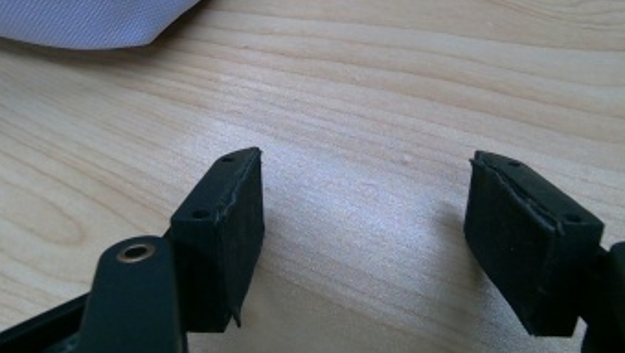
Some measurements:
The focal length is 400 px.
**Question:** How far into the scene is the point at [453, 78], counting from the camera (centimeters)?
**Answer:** It's roughly 13.1 cm from the lens.

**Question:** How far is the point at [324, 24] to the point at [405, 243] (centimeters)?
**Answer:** The distance is about 8.5 cm.

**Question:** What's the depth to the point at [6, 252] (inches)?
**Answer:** It's roughly 4.3 in from the lens.

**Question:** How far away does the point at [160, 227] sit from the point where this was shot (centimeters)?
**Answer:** The point at [160, 227] sits about 11.0 cm away.

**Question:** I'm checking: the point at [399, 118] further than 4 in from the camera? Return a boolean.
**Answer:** true

